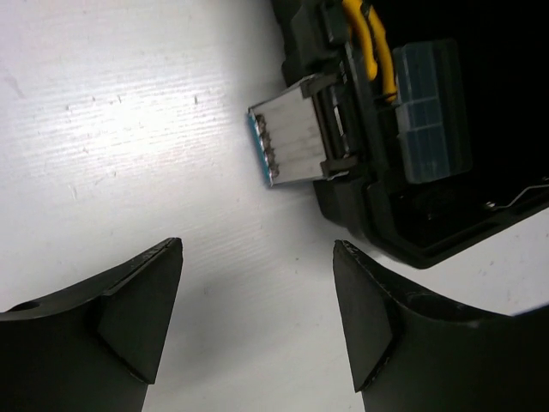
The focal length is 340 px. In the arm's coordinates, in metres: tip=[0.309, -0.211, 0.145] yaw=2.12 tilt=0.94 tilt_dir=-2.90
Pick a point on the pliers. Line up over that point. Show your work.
Pliers: pixel (363, 16)
Going straight down, the gripper lands at: (202, 229)
Error right in the image ≈ 0.124 m
Error up in the image ≈ 0.174 m
Image right, in the arm's axes = (cos(yaw), sin(yaw)) = (cos(2.12), sin(2.12)) = (-0.522, 0.853)
Image up, in the arm's axes = (-sin(yaw), cos(yaw)) = (-0.853, -0.522)
Move = error right × image right + error up × image up = 0.124 × (-0.522, 0.853) + 0.174 × (-0.853, -0.522) = (-0.213, 0.015) m
Target = tip + move = (0.309, -0.211) + (-0.213, 0.015) = (0.096, -0.196) m
Length of the move = √((-0.213)² + 0.015²) = 0.214 m
Lined up already (within 0.02 m)? 0.214 ≥ 0.02, so no
